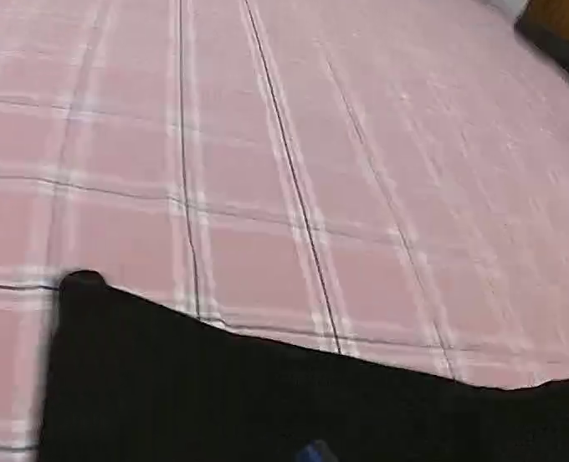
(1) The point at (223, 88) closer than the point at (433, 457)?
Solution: No
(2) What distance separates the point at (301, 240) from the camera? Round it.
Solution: 0.34 m
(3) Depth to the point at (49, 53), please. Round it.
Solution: 0.41 m
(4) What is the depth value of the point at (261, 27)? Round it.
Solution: 0.59 m
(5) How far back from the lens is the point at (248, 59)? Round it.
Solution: 0.51 m
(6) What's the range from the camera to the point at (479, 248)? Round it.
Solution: 0.42 m
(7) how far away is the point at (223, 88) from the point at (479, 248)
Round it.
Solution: 0.26 m
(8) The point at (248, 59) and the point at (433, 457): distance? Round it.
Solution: 0.40 m
